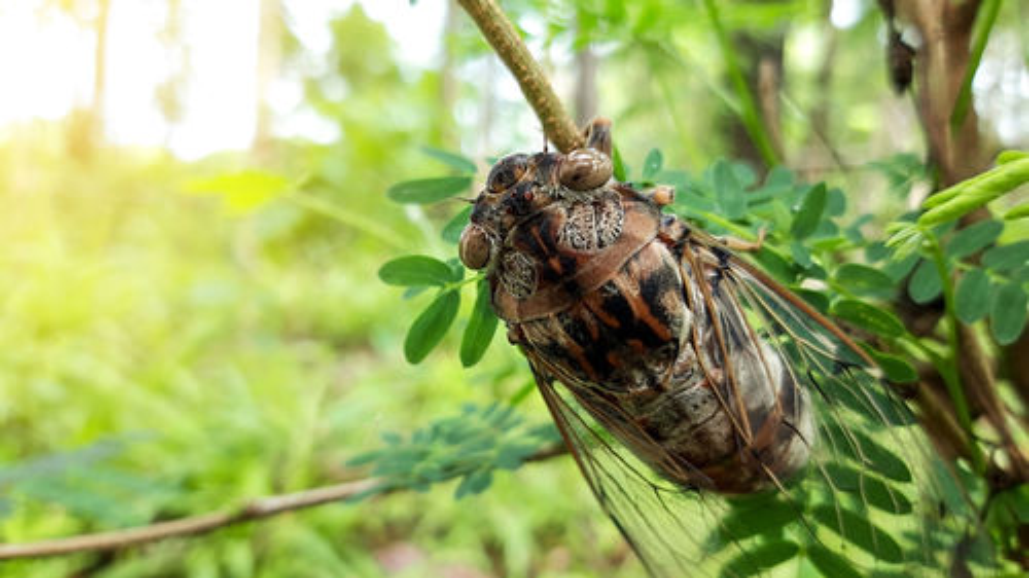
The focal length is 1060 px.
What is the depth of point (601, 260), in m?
0.089
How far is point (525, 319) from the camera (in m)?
0.091
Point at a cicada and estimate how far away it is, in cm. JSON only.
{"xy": [698, 383], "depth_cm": 9.3}
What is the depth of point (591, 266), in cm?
8.9
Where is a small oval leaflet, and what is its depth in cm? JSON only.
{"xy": [429, 190], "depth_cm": 10.4}
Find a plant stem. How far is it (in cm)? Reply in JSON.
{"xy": [955, 352], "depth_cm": 9.5}
